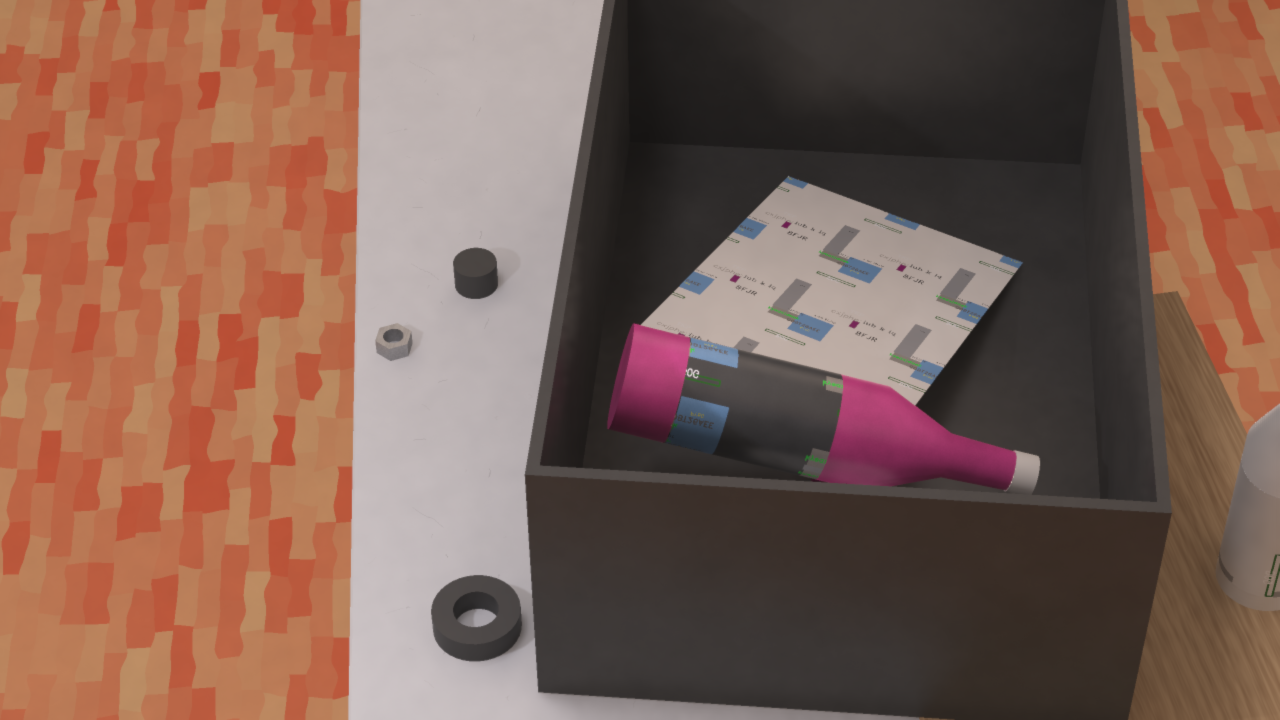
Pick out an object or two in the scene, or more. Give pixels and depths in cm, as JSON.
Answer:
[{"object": "nut", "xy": [392, 336], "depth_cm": 194.1}]

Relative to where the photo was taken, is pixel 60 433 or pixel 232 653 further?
pixel 60 433

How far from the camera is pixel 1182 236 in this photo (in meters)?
3.183

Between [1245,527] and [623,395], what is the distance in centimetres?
43.8

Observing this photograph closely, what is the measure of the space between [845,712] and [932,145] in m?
0.594

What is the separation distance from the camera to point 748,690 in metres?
1.672

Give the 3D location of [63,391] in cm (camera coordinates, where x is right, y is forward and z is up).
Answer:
(-70.2, 300.1, -3.8)

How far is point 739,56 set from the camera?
80.19 inches

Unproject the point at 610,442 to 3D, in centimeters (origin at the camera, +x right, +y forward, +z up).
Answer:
(-2.2, 185.9, -6.2)

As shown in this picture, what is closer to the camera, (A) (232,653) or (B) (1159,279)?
(A) (232,653)

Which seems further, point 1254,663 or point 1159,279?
point 1159,279

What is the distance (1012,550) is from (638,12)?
66.0 centimetres

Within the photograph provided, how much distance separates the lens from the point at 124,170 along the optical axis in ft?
10.818

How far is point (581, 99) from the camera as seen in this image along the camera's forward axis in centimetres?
216.0

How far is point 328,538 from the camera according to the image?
9.275 feet

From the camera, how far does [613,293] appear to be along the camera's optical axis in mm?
1976

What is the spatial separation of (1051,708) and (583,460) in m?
0.403

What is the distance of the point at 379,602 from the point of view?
1.754 meters
